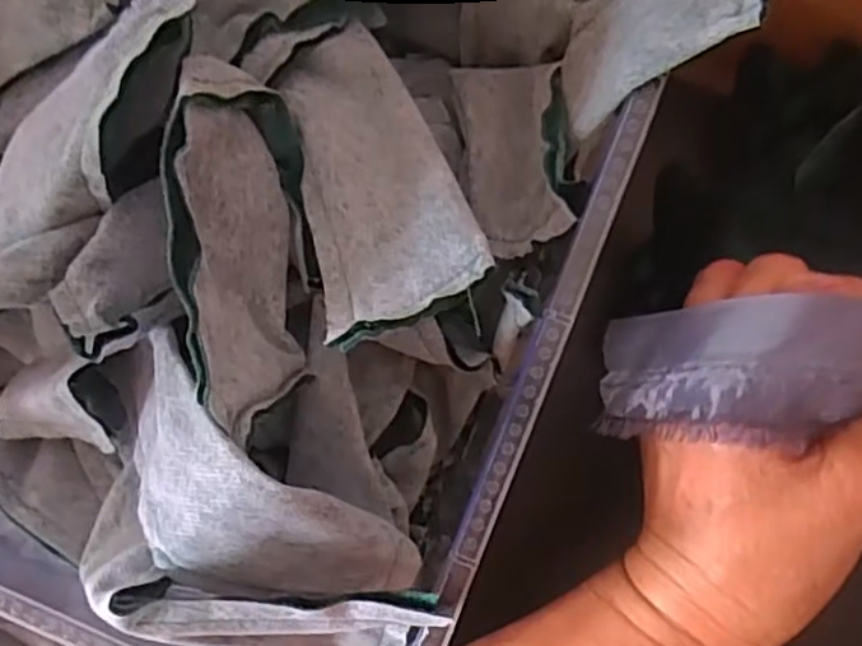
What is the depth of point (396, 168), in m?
0.237
